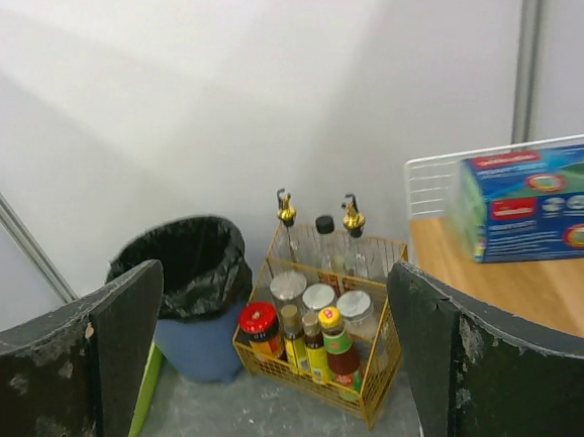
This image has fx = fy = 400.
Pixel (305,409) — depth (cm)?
70.6

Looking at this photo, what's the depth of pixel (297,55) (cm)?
71.7

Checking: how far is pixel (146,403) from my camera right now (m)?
0.763

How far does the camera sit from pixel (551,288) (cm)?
30.5

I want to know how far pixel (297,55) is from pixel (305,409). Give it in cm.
64.1

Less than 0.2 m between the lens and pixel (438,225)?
No.

